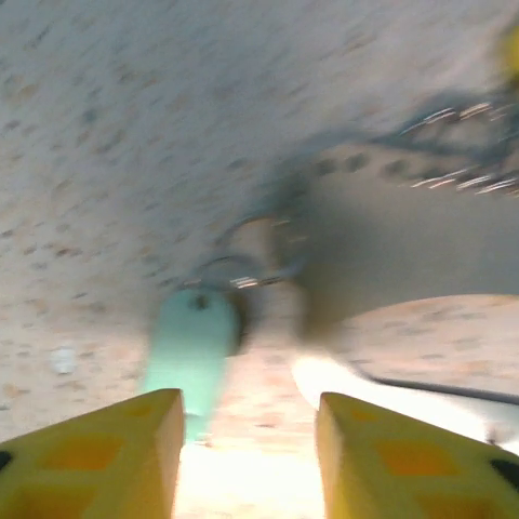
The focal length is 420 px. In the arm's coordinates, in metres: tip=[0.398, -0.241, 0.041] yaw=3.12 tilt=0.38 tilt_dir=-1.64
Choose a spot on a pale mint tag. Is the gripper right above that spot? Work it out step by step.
Pale mint tag: pixel (191, 346)
Spot straight below the gripper: (248, 366)
Error right in the picture: about -0.017 m
Error up in the picture: about 0.006 m
Picture right, in the arm's axes = (cos(yaw), sin(yaw)) = (cos(3.12), sin(3.12)) = (-1.000, 0.022)
Picture up, in the arm's axes = (-sin(yaw), cos(yaw)) = (-0.022, -1.000)
Move = error right * picture right + error up * picture up = -0.017 * (-1.000, 0.022) + 0.006 * (-0.022, -1.000) = (0.017, -0.006) m
New position = tip + move = (0.398, -0.241) + (0.017, -0.006) = (0.415, -0.247) m
Distance to move = sqrt(0.017^2 + (-0.006)^2) = 0.018 m
Lined up (within 0.02 m)? 0.018 < 0.02, so yes
